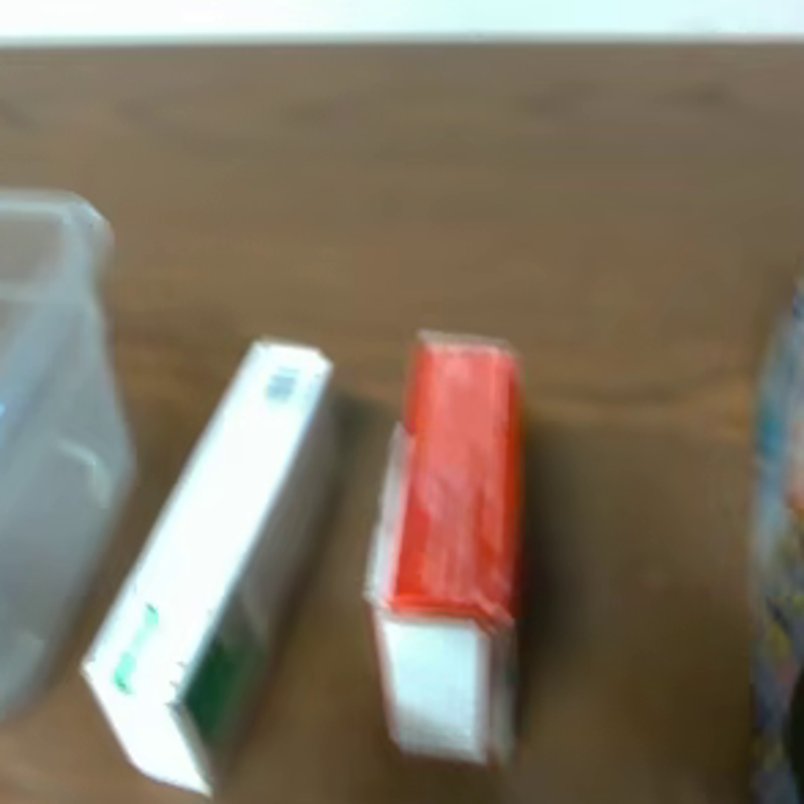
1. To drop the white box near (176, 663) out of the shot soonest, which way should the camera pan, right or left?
right
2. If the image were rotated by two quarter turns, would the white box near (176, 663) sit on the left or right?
right
